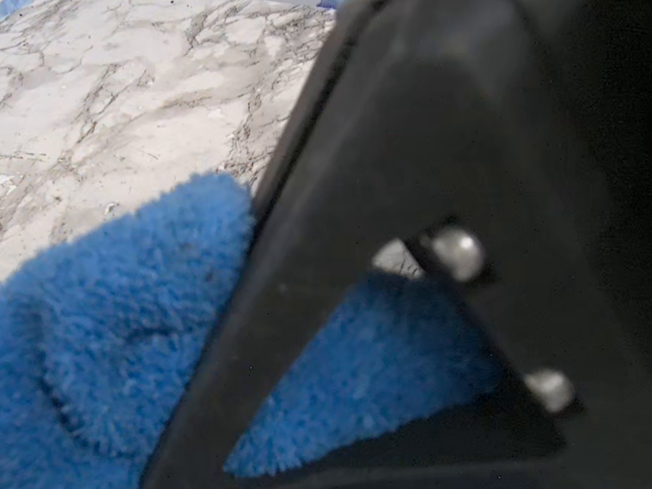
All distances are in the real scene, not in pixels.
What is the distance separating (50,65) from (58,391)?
0.493 m

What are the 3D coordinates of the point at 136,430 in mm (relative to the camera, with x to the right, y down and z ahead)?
(-26, 24, 64)

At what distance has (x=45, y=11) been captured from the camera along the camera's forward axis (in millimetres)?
562

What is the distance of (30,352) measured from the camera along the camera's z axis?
6.5 centimetres

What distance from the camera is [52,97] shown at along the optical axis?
426 millimetres

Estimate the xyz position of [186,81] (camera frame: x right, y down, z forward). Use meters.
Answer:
(-0.122, -0.127, 0.450)

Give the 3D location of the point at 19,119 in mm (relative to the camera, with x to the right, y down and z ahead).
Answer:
(-248, -94, 398)

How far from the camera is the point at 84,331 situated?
2.50 inches

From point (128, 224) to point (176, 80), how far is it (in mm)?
417

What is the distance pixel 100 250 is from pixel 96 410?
0.020 m

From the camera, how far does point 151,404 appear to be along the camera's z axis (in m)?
0.064

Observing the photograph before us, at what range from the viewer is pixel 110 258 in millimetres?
64

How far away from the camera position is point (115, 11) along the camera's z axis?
0.562 metres

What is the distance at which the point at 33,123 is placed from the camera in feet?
1.299

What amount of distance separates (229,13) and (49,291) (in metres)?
0.545

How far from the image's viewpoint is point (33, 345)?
0.065 metres
